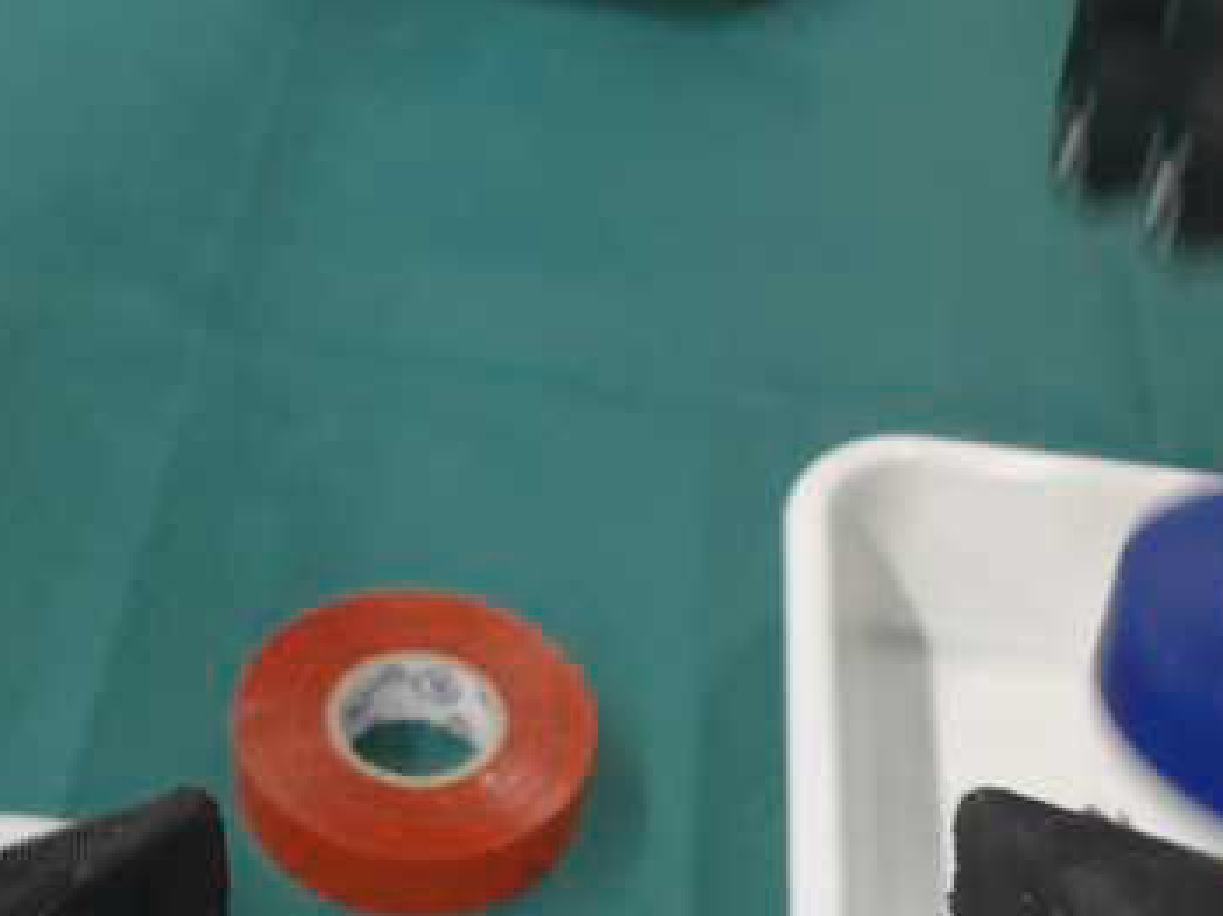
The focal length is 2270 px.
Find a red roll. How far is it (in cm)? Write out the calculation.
Position in the image: (431, 844)
Edges: (235, 753), (592, 753)
Size in the image = 592 - 235 = 357 px
True size ≈ 7.0 cm
Depth = focal length * true size / size in the image = 2270 * 7.0 / 357 = 44.5 cm
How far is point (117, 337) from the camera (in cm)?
54.5
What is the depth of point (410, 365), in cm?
55.4
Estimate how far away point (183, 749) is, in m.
0.464
